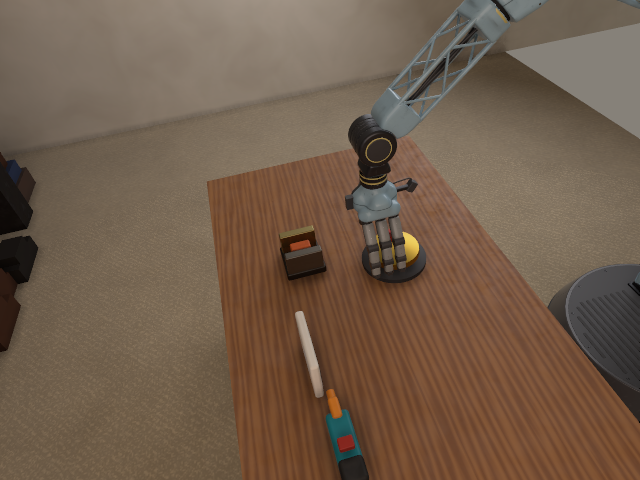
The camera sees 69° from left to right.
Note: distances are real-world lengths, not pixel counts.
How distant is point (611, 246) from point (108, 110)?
317.0cm

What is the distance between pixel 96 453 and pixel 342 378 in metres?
1.174

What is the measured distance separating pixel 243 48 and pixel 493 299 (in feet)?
9.078

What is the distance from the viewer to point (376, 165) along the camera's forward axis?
36.49 inches

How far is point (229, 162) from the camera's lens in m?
2.935

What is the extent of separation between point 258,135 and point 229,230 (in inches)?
76.88

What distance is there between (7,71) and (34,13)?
1.406ft

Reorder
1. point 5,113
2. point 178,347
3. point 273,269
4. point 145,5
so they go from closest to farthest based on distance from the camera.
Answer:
point 273,269 < point 178,347 < point 145,5 < point 5,113

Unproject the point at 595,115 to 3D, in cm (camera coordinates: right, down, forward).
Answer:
(171.7, -77.6, 289.8)

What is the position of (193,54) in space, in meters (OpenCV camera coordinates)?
(-0.859, -1.260, 3.160)

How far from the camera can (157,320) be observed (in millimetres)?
2046

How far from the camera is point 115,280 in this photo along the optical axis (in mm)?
2258

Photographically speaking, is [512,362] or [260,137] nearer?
[512,362]

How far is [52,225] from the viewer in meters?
2.639

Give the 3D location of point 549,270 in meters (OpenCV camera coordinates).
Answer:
(1.000, 0.133, 2.025)

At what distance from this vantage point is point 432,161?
2716mm

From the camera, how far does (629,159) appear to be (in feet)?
8.329

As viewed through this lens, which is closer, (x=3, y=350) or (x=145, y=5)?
(x=3, y=350)

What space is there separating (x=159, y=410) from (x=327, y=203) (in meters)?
1.029

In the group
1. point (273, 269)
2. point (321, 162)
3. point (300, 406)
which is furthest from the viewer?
point (321, 162)

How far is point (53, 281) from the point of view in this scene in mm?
2299

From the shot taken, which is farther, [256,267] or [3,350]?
[3,350]

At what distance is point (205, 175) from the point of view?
9.364ft
